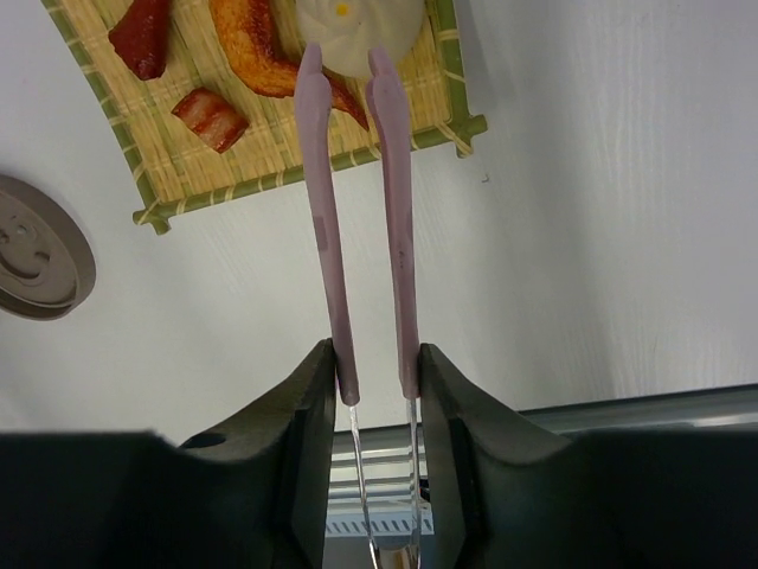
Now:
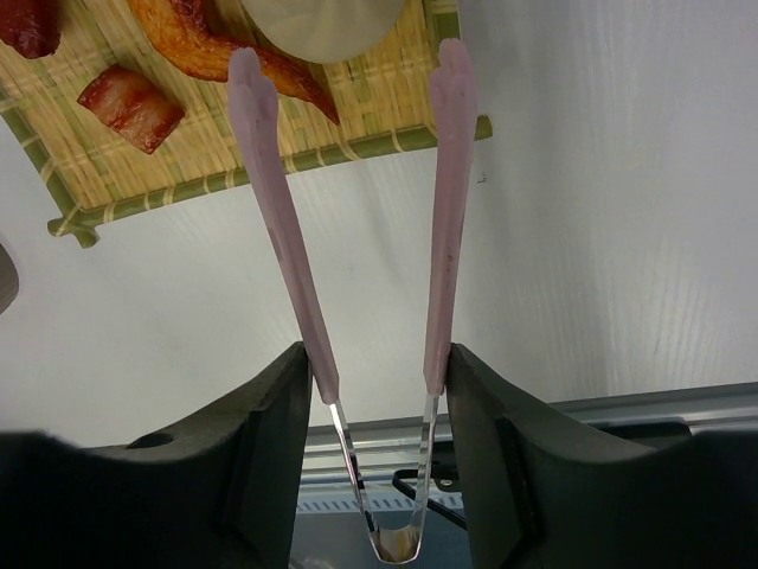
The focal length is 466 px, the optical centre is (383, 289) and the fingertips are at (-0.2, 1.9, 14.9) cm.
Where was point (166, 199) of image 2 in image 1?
[227, 196]
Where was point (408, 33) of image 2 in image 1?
[422, 57]
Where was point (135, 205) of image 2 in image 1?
[202, 200]
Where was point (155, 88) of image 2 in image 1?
[229, 104]
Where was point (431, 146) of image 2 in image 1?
[440, 143]
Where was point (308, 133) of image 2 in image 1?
[344, 138]
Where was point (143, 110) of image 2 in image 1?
[219, 118]
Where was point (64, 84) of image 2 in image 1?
[161, 104]
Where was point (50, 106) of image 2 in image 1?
[148, 121]
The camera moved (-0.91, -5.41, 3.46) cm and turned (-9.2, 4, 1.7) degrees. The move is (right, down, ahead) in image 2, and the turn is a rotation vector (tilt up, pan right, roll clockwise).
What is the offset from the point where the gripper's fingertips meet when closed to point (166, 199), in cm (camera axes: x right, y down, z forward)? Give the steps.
Same point in image 1: (227, 196)
Lens distortion: small
With the camera's turn undone = (227, 196) rotated by (9.2, -4, -1.7) degrees = (177, 117)
Shift in y = 117 - 199 = -82 px
Pixels from centre = 117 - 289 = -172 px
Depth = (focal length · move down - pixels from centre · move ahead) / shift = (466 · (-5.41) - (-172) · 3.46) / (-82) = (-2521.06 - (-595.12)) / (-82) = -1925.94 / (-82) = 23.5 cm
Right of the camera = (x - centre x) · depth / focal length = (166 - 383) · 23.5 / 466 = -10.9 cm
Down from the camera = (y - centre y) · depth / focal length = (199 - 289) · 23.5 / 466 = -4.5 cm
Offset = (right, down, depth) - fingertips = (-10.9, -4.5, 23.5) - (-0.2, 1.9, 14.9) = (-10.7, -6.4, 8.6) cm
Between the fingers? no
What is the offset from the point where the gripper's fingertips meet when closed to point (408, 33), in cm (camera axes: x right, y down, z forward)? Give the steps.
Same point in image 1: (422, 57)
Lens distortion: small
With the camera's turn undone = (422, 57) rotated by (9.2, -4, -1.7) degrees = (383, -45)
Shift in y = -45 - 33 = -78 px
Pixels from centre = -45 - 289 = -334 px
Depth = (focal length · move down - pixels from centre · move ahead) / shift = (466 · (-5.41) - (-334) · 3.46) / (-78) = (-2521.06 - (-1155.64)) / (-78) = -1365.42 / (-78) = 17.5 cm
Right of the camera = (x - centre x) · depth / focal length = (408 - 383) · 17.5 / 466 = 0.9 cm
Down from the camera = (y - centre y) · depth / focal length = (33 - 289) · 17.5 / 466 = -9.6 cm
Offset = (right, down, depth) - fingertips = (0.9, -9.6, 17.5) - (-0.2, 1.9, 14.9) = (1.1, -11.5, 2.6) cm
Between the fingers? no
